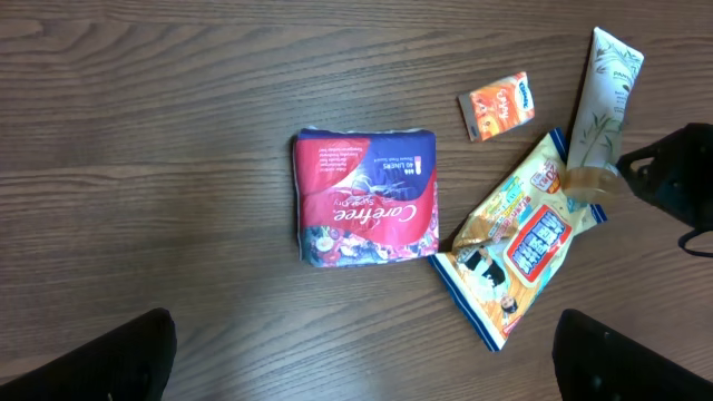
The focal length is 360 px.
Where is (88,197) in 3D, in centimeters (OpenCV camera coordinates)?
(-23.7, -0.3, 31.6)

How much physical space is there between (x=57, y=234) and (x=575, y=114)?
561mm

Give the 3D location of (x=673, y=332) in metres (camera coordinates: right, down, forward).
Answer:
(0.451, 0.187, 0.512)

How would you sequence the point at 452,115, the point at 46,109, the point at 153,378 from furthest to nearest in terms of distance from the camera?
the point at 452,115
the point at 46,109
the point at 153,378

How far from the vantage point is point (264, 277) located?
36.0cm

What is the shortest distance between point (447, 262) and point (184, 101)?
0.962ft

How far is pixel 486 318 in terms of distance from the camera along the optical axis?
0.379 metres

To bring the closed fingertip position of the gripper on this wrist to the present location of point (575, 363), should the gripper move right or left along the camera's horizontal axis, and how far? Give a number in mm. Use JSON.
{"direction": "right", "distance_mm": 50}

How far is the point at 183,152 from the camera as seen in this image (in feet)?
1.092

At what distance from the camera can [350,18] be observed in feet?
1.189

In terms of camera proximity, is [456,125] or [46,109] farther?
[456,125]

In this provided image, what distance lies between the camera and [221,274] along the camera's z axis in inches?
13.76

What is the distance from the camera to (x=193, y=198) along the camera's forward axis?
0.338 m

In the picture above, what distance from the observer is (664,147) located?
0.298 meters

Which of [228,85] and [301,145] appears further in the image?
[228,85]

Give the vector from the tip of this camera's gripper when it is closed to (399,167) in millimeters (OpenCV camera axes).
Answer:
(38, -64, 232)

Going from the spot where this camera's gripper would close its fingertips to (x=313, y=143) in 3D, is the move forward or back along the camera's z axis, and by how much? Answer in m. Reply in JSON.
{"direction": "forward", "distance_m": 0.213}

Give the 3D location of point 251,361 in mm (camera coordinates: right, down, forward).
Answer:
(-107, 162, 363)

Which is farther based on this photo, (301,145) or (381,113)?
(381,113)

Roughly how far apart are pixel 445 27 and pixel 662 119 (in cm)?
33.4

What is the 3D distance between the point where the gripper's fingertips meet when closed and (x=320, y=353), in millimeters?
315

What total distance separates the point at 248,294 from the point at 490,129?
30.1cm

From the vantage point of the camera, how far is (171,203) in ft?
1.093

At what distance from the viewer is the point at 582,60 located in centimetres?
43.8

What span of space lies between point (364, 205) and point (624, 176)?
0.262 metres

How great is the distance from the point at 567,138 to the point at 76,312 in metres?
0.551

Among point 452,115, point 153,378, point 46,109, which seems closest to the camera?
point 153,378
